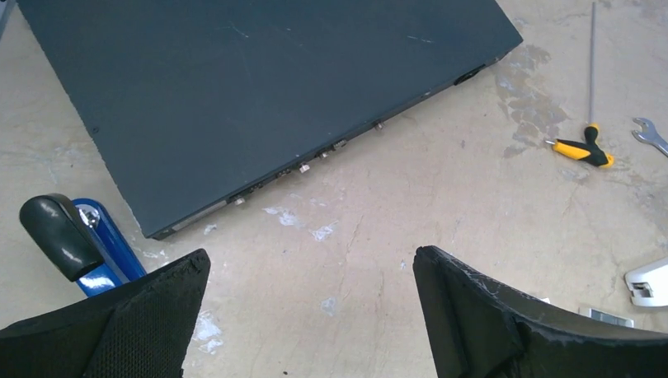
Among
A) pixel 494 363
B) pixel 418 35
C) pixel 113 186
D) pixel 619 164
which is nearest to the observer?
pixel 494 363

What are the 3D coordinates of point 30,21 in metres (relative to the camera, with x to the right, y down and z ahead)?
(-0.254, -0.140, 0.298)

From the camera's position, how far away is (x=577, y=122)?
0.445 m

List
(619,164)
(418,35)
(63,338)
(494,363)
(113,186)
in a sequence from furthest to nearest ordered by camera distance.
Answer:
(619,164) > (418,35) > (113,186) > (494,363) > (63,338)

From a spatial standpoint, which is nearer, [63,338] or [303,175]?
[63,338]

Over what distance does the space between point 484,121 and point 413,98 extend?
116mm

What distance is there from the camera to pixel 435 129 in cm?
40.1

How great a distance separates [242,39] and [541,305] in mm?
328

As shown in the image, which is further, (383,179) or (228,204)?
(383,179)

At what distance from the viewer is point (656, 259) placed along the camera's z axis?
1.374 feet

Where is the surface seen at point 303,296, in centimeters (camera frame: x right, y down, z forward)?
(-2.9, 10.1, 33.0)

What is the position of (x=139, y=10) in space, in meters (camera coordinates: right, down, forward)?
(-0.175, -0.161, 0.320)

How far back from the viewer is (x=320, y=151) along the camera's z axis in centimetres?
33.3

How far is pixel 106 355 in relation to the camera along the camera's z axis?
7.8cm

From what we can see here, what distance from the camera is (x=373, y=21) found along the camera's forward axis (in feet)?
1.202

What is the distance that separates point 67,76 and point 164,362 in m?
0.292

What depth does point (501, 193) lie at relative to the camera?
0.398 m

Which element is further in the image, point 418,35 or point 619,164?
point 619,164

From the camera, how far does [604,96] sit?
464mm

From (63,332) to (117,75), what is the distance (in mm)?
297

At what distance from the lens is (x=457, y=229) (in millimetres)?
377

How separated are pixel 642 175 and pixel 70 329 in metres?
0.585

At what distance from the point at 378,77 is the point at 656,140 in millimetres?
395
